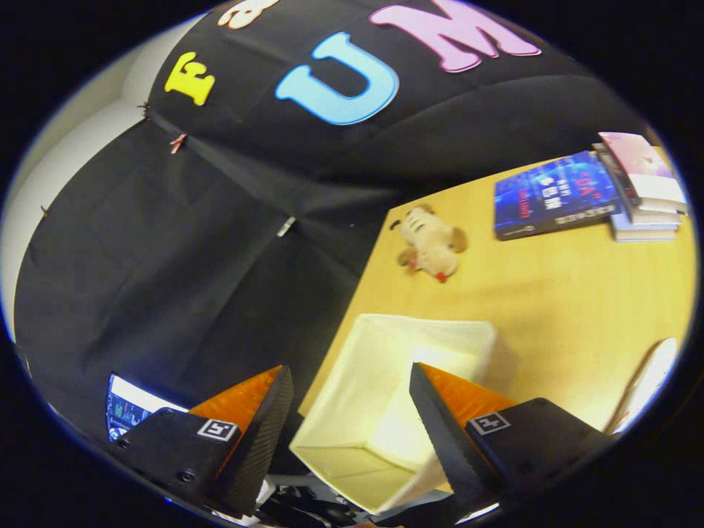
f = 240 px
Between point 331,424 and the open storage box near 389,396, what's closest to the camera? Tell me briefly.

Of point 331,424 and the open storage box near 389,396, the shallower in depth is point 331,424.

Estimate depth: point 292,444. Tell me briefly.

The camera is separated from point 292,444 by 237 mm.

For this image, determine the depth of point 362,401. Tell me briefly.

Looking through the camera, point 362,401 is about 320 mm away.

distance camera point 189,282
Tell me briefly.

Seen from the camera, point 189,282 lies at a depth of 760 mm.

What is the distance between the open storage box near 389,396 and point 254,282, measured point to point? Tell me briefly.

From the open storage box near 389,396 to point 254,282 it is 733 mm.

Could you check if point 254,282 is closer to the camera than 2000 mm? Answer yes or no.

yes

